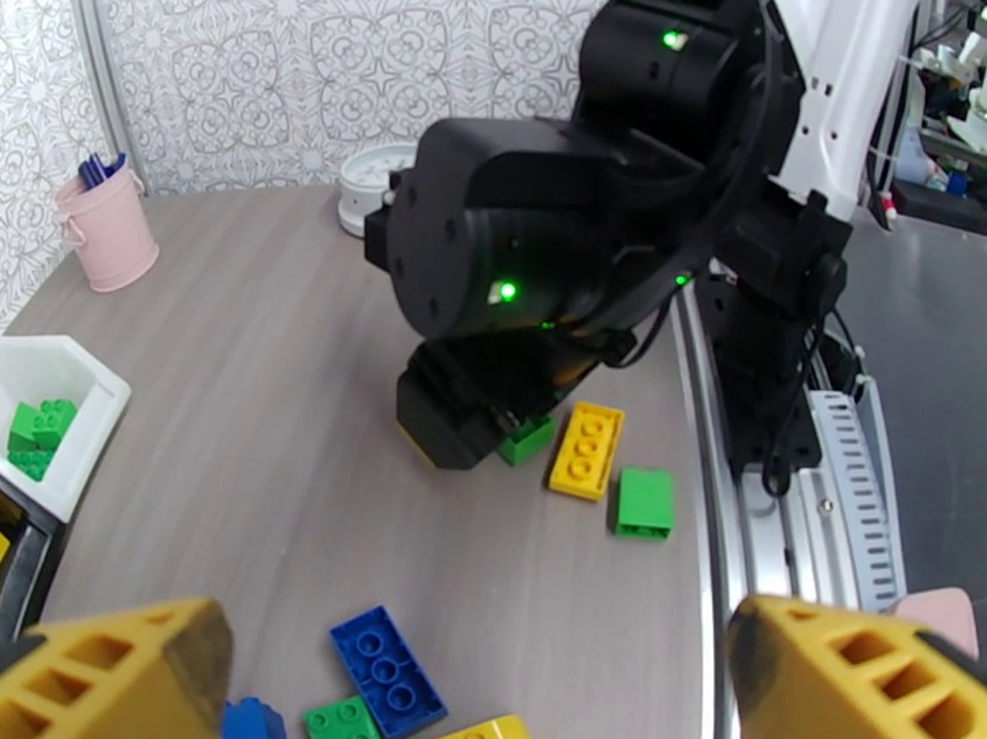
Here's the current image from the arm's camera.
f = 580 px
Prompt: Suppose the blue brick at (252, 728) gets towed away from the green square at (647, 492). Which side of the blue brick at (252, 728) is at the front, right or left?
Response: left

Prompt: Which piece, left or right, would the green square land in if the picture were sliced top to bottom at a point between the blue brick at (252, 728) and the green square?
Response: right

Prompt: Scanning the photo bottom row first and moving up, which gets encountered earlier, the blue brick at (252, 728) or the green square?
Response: the blue brick

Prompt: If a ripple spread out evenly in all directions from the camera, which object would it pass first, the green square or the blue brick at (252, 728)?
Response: the blue brick

